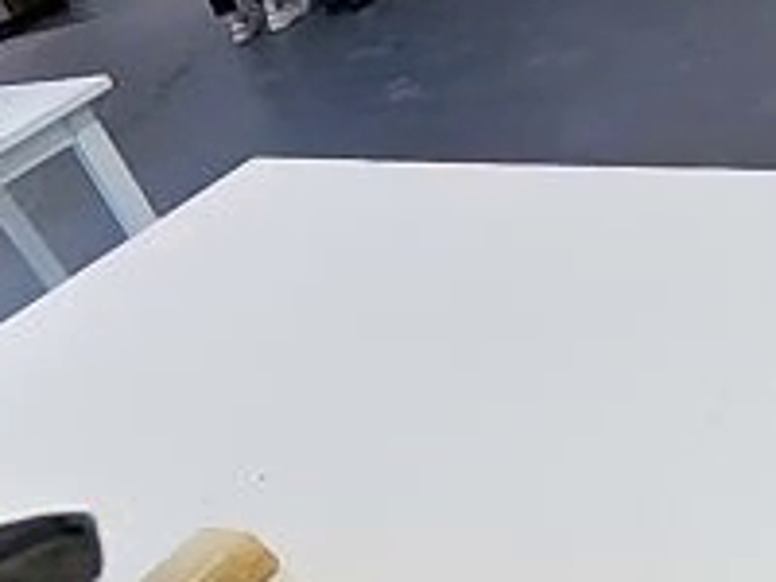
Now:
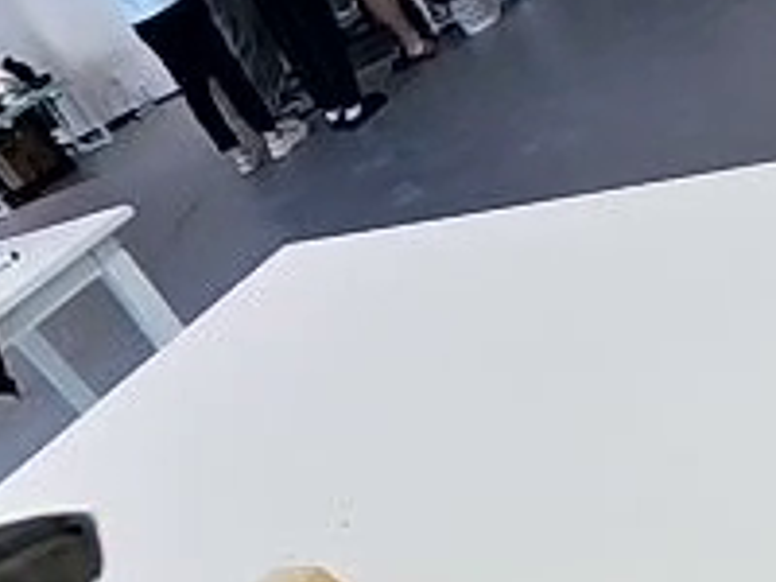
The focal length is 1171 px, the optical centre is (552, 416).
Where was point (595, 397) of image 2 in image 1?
[521, 387]
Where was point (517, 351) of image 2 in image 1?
[457, 322]
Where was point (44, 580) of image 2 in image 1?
on the gripper
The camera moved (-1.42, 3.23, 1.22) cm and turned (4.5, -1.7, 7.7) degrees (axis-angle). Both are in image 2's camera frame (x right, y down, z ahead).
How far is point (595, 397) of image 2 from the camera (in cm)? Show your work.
Match in image 1: (521, 387)
Lens distortion: small
With the camera's turn undone = (521, 387) rotated by (-4.5, 1.7, -7.7) degrees = (558, 481)
Parallax in y = 481 - 397 = 84 px
Pixels from centre = 481 - 416 = 65 px
Depth = (focal length · move down - pixels from centre · move ahead) / parallax = (1171 · 3.23 - 65 · 1.22) / 84 = (3782.33 - 79.3) / 84 = 3703.03 / 84 = 44.1 cm
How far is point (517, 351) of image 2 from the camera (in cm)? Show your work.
Match in image 1: (457, 322)
Lens distortion: small
With the camera's turn undone = (457, 322) rotated by (-4.5, 1.7, -7.7) degrees = (487, 425)
Parallax in y = 425 - 351 = 74 px
Pixels from centre = 425 - 416 = 9 px
Depth = (focal length · move down - pixels from centre · move ahead) / parallax = (1171 · 3.23 - 9 · 1.22) / 74 = (3782.33 - 10.98) / 74 = 3771.35 / 74 = 51.0 cm
